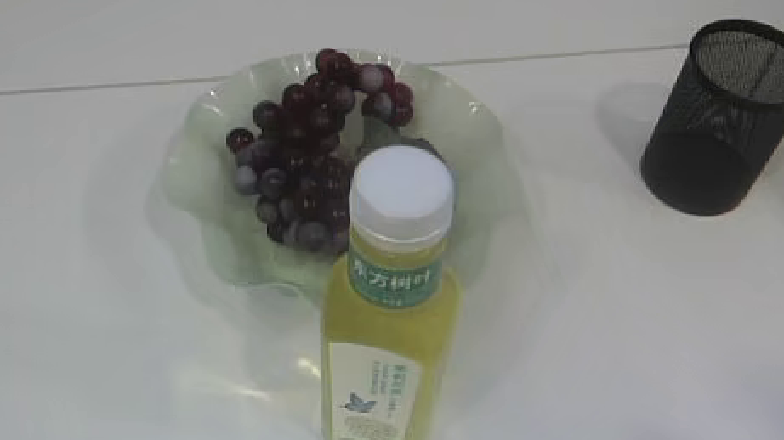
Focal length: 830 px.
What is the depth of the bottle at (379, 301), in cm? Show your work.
Physical size ≈ 5.9 cm
Opposite edges: (326, 289), (455, 320)
Apparent size = √((455 − 326)² + (320 − 289)²) = 133 px
Distance = focal length × physical size ÷ apparent size = 830 × 5.9 ÷ 133 = 36.8 cm
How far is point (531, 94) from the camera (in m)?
0.651
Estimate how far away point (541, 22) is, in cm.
69.8
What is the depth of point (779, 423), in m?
0.513
